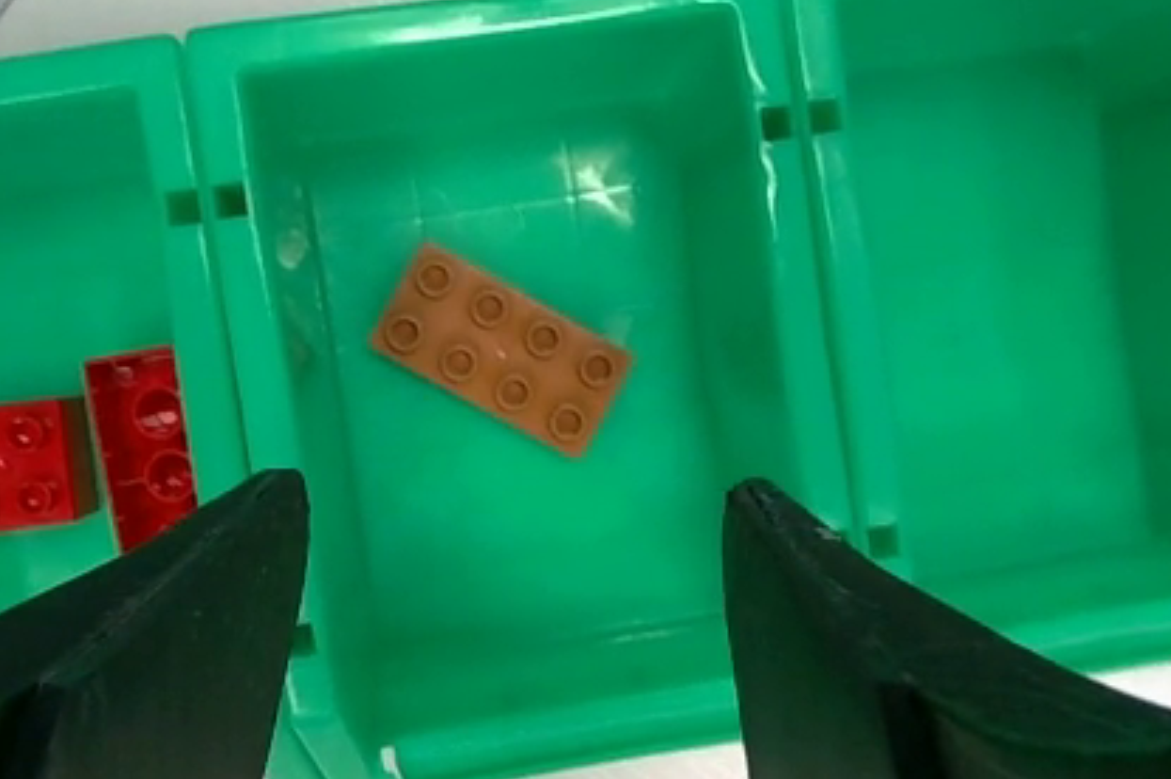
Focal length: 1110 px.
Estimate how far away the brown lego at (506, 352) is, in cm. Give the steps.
Physical size ≈ 6.3 cm
Endpoints: (395, 291), (607, 408)
Size in the image = √((607 − 395)² + (408 − 291)²) = 242 px
Depth = focal length × physical size / size in the image = 1110 × 6.3 / 242 = 28.9 cm
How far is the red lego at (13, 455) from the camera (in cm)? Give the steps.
Physical size ≈ 3.0 cm
Endpoints: (6, 405), (23, 525)
Size in the image = √((23 − 6)² + (525 − 405)²) = 121 px
Depth = focal length × physical size / size in the image = 1110 × 3.0 / 121 = 27.5 cm
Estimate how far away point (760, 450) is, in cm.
25.2
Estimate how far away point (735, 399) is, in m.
0.27
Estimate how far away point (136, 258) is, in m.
0.29
